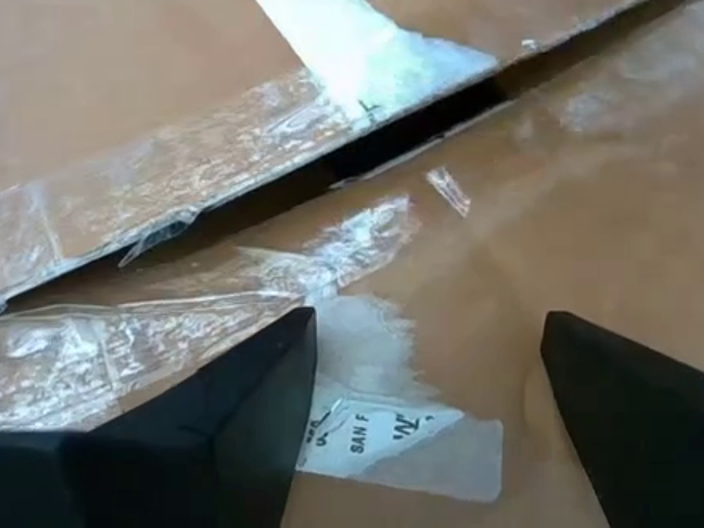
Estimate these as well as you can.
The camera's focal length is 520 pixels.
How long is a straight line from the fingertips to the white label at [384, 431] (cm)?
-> 2.1 cm
